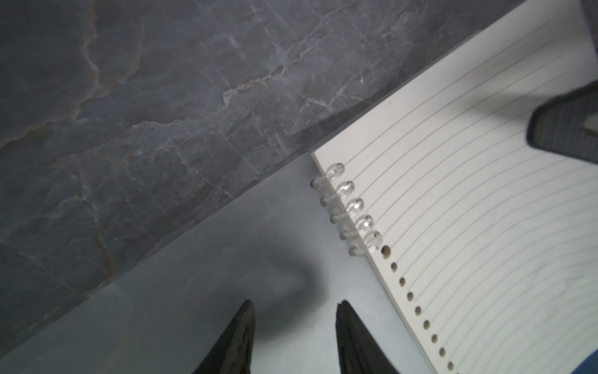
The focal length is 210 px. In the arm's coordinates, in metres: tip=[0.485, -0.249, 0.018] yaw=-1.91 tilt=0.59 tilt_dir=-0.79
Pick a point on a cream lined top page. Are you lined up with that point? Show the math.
Cream lined top page: at (482, 208)
Going straight down, the gripper lands at: (292, 298)
Gap right in the image ≈ 0.101 m
Gap up in the image ≈ 0.042 m
Image right, in the arm's axes = (cos(yaw), sin(yaw)) = (cos(-1.91), sin(-1.91)) = (-0.333, -0.943)
Image up, in the arm's axes = (-sin(yaw), cos(yaw)) = (0.943, -0.333)
Move = gap right × image right + gap up × image up = 0.101 × (-0.333, -0.943) + 0.042 × (0.943, -0.333) = (0.006, -0.109) m
Goal = tip + move = (0.485, -0.249) + (0.006, -0.109) = (0.491, -0.358) m
Distance to move = √(0.006² + (-0.109)²) = 0.109 m
Lined up (within 0.02 m)? 0.109 ≥ 0.02, so no
